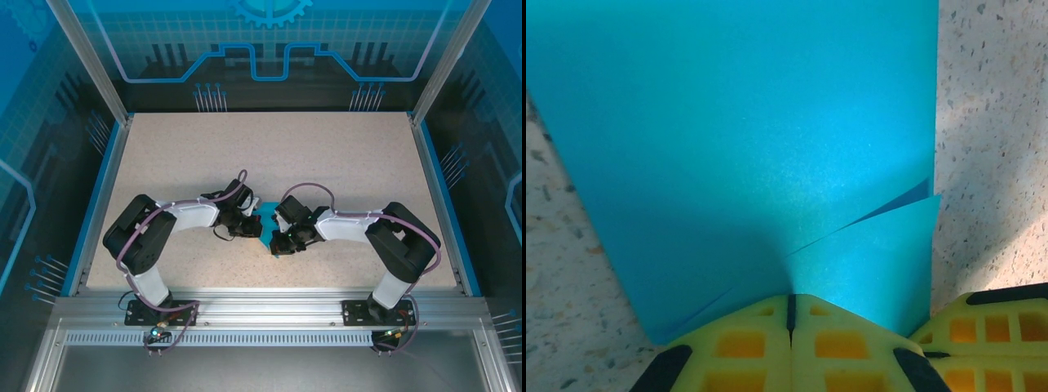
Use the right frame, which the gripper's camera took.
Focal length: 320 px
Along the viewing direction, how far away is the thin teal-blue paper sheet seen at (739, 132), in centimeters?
7.4 cm
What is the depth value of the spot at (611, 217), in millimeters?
64 mm
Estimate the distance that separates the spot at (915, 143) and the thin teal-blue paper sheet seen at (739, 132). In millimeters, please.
62 mm
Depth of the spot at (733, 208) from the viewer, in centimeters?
7.7 cm
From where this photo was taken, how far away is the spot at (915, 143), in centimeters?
10.5 cm
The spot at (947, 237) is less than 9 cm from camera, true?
nope
